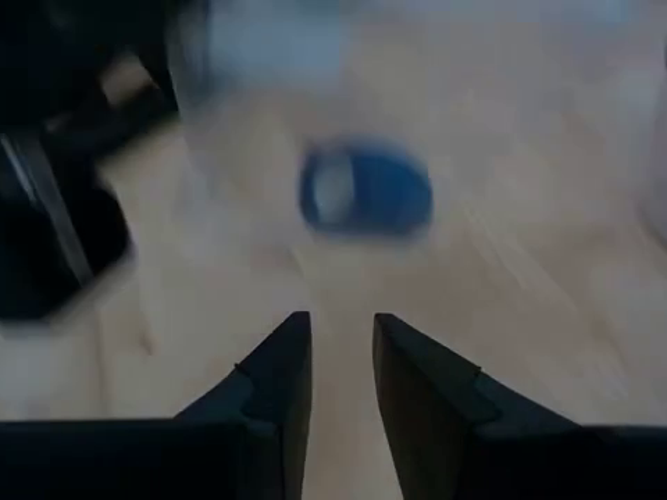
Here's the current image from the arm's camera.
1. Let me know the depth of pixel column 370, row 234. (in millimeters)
Around 321 millimetres.
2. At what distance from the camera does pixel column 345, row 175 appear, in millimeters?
Around 354 millimetres.
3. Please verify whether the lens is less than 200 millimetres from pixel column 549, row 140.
No.
